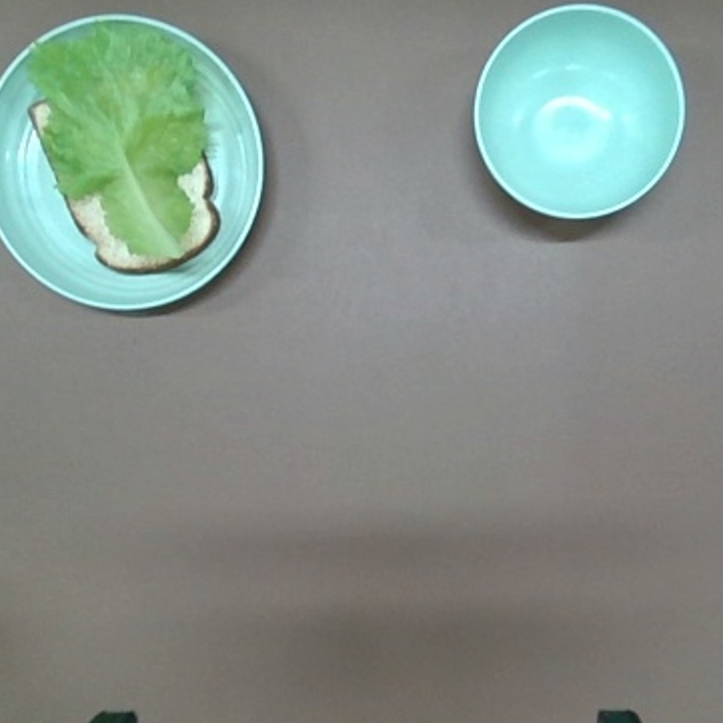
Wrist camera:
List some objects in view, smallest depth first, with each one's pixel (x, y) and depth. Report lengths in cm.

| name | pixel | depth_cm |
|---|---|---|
| green lettuce leaf | [127, 121] | 51.5 |
| bread slice | [89, 217] | 53.3 |
| mint green bowl | [579, 113] | 53.6 |

